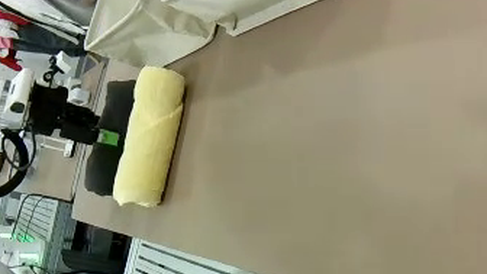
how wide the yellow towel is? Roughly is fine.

approx. 3 inches

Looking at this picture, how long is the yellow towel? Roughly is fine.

approx. 8 inches

